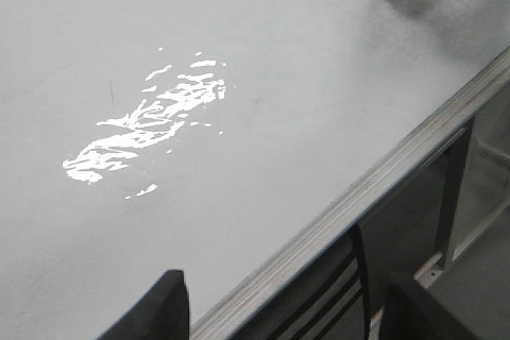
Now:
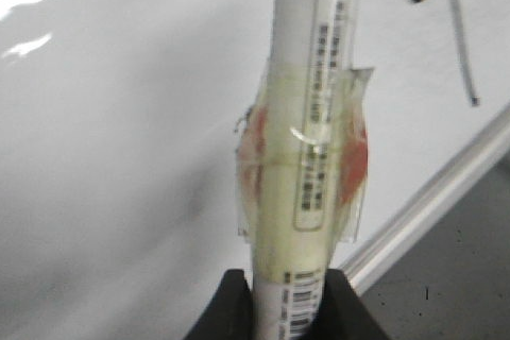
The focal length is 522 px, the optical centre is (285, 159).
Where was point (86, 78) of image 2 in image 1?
[195, 37]
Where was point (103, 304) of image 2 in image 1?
[204, 173]
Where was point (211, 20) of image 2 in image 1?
[258, 13]
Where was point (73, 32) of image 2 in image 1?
[190, 14]
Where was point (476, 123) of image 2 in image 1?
[445, 93]
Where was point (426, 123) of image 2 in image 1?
[405, 88]
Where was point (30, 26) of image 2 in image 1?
[171, 9]
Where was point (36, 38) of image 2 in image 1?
[173, 16]
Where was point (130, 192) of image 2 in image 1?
[217, 105]
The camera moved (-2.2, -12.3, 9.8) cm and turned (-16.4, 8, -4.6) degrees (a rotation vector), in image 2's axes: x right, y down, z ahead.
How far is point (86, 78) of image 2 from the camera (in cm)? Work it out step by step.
Same point in image 1: (195, 37)
Lens distortion: small
Without the rotation = (195, 37) rotated by (16.4, -8, 4.6) degrees = (119, -157)
Disparity in y = -157 - 78 = -235 px
Pixels from centre = -157 - 159 = -316 px
Depth = (focal length × move down - pixels from centre × move ahead) / disparity = (522 × (-12.3) - (-316) × 9.8) / (-235) = (-6420.6 - (-3096.8)) / (-235) = -3323.8 / (-235) = 14.1 cm
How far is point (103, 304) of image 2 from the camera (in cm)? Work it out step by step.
Same point in image 1: (204, 173)
Lens distortion: small
Without the rotation = (204, 173) rotated by (16.4, -8, 4.6) degrees = (128, 8)
Disparity in y = 8 - 304 = -296 px
Pixels from centre = 8 - 159 = -151 px
Depth = (focal length × move down - pixels from centre × move ahead) / disparity = (522 × (-12.3) - (-151) × 9.8) / (-296) = (-6420.6 - (-1479.8)) / (-296) = -4940.8 / (-296) = 16.7 cm
